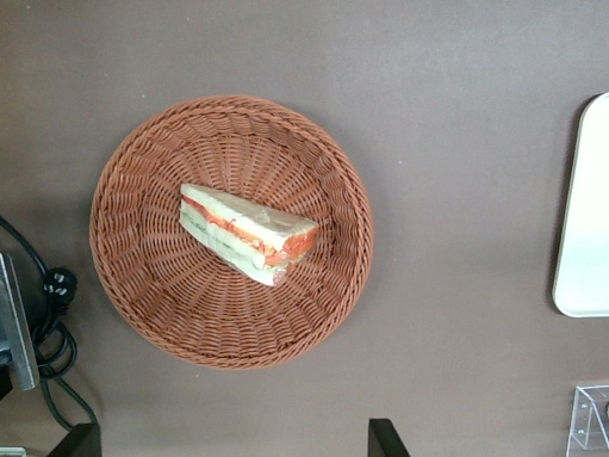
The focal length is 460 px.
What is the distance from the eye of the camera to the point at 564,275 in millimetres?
522

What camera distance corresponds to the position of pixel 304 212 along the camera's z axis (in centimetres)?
49.0

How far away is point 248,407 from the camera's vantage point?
1.785 ft

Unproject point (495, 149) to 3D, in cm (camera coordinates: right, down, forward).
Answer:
(20.1, -8.2, 49.1)

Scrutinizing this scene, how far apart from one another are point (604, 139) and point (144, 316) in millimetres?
520

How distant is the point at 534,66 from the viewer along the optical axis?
0.476 m

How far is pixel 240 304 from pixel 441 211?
0.243 m

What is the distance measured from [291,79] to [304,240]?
0.161 metres

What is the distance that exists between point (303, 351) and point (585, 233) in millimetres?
339

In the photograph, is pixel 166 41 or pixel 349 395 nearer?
pixel 166 41

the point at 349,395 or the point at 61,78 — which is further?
the point at 349,395

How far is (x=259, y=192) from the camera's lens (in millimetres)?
486

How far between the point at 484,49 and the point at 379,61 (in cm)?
10.6

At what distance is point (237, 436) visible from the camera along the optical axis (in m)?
0.552

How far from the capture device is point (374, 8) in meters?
0.459

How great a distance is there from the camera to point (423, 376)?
0.543 metres

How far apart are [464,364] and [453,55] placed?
34.4cm

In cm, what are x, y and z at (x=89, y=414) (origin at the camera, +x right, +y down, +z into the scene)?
(-25.3, 22.0, 53.0)

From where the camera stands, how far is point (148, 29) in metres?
0.455

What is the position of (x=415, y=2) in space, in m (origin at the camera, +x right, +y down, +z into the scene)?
(0.107, -0.218, 0.459)
